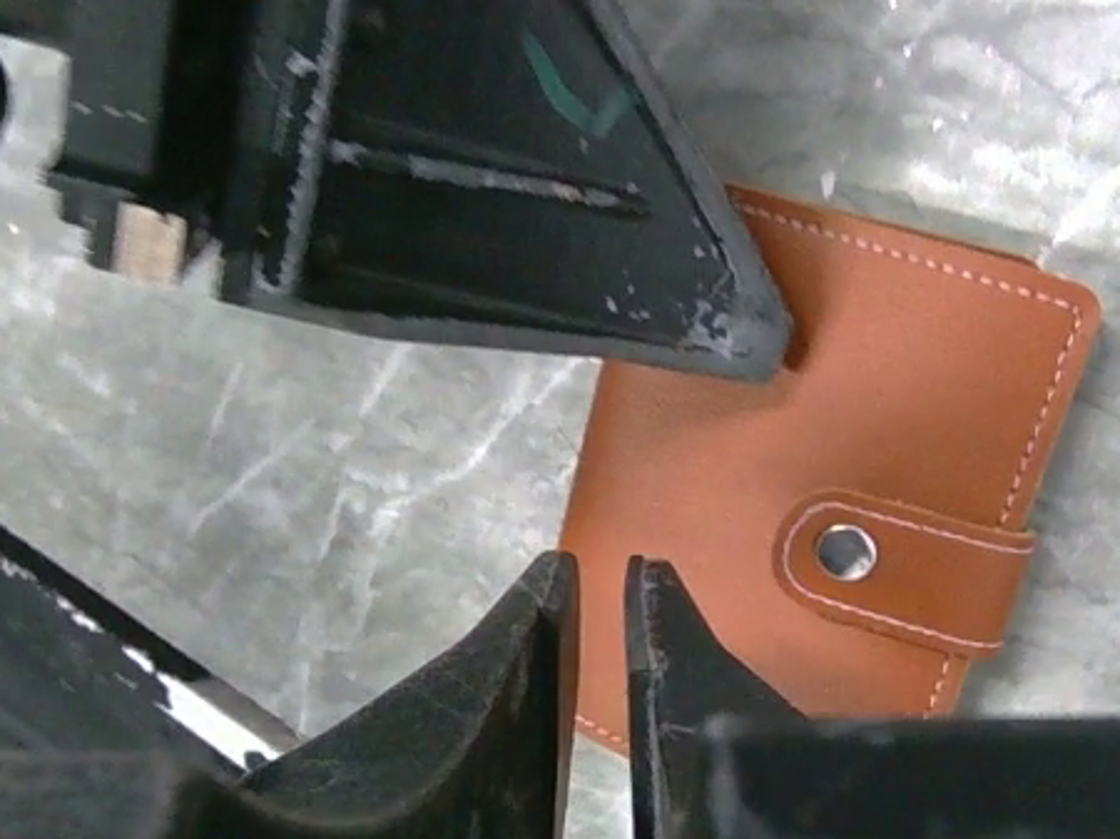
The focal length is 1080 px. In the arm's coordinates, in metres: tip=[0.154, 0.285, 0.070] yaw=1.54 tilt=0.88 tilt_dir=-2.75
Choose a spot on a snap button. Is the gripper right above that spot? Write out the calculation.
Snap button: at (847, 553)
Spot straight below the gripper: (731, 531)
Gap right in the image ≈ 0.021 m
Gap up in the image ≈ -0.002 m
Image right, in the arm's axes = (cos(yaw), sin(yaw)) = (cos(1.54), sin(1.54)) = (0.031, 1.000)
Image up, in the arm's axes = (-sin(yaw), cos(yaw)) = (-1.000, 0.031)
Move = gap right × image right + gap up × image up = 0.021 × (0.031, 1.000) + (-0.002) × (-1.000, 0.031) = (0.003, 0.021) m
New position = tip + move = (0.154, 0.285) + (0.003, 0.021) = (0.157, 0.306) m
Distance to move = √(0.003² + 0.021²) = 0.021 m
Lined up (within 0.02 m)? 0.021 ≥ 0.02, so no
